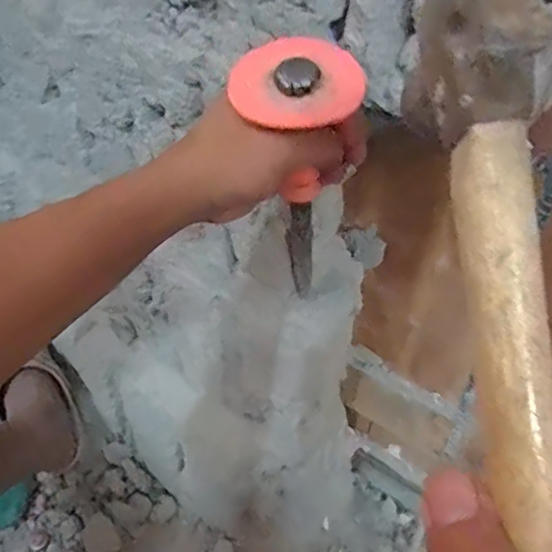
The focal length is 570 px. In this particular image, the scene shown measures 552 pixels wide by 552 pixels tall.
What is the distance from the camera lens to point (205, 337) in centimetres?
64.6

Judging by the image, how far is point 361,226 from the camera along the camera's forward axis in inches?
24.66

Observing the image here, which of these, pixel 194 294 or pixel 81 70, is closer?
pixel 81 70

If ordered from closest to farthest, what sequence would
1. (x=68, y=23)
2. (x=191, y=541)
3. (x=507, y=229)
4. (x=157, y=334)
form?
1. (x=507, y=229)
2. (x=68, y=23)
3. (x=157, y=334)
4. (x=191, y=541)

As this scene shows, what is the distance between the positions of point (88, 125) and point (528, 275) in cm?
53.5

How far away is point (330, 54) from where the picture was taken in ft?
1.037

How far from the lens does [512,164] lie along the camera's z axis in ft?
0.507

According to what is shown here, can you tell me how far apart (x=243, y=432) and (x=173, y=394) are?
0.119m

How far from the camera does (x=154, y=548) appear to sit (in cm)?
82.4

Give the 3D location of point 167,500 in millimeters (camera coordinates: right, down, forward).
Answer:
(-166, 345, 872)

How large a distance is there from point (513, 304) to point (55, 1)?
52.0cm

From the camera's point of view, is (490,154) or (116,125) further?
(116,125)

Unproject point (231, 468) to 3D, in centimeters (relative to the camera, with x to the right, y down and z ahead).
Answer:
(-5.5, 24.0, 70.6)

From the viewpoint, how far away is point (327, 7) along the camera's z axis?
350 millimetres

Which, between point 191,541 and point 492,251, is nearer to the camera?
point 492,251

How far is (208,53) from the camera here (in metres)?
0.431

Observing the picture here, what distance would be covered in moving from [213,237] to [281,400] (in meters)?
0.187

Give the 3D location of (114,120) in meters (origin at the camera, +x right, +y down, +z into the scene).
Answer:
(-0.155, -0.149, 0.544)

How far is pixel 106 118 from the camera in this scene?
55.2 centimetres

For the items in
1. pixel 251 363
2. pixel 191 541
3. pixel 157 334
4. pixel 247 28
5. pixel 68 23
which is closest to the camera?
pixel 247 28

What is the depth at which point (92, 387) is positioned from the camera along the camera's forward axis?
85.3cm

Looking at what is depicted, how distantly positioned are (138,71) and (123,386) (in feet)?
1.583

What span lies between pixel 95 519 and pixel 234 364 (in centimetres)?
40.2
